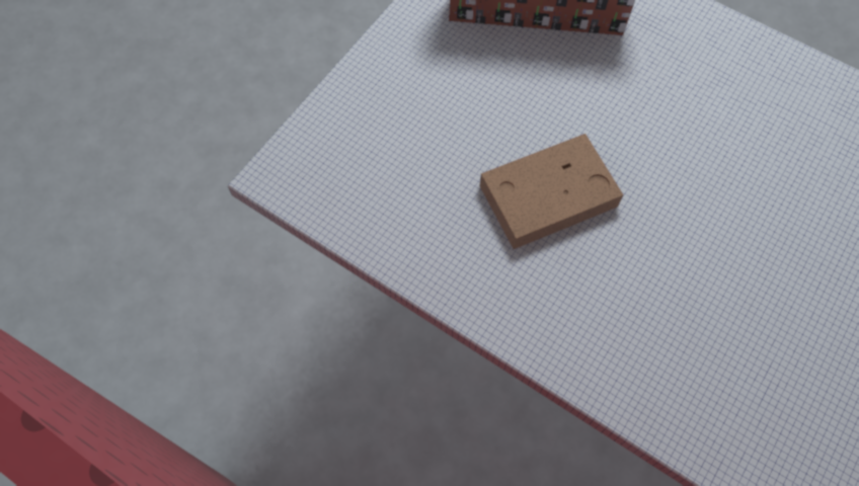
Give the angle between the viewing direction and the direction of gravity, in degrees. 25
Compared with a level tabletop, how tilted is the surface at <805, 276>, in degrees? 0
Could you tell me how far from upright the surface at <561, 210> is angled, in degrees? 90
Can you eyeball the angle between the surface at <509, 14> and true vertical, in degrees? 0
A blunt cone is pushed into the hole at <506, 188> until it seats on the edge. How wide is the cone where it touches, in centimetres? 2
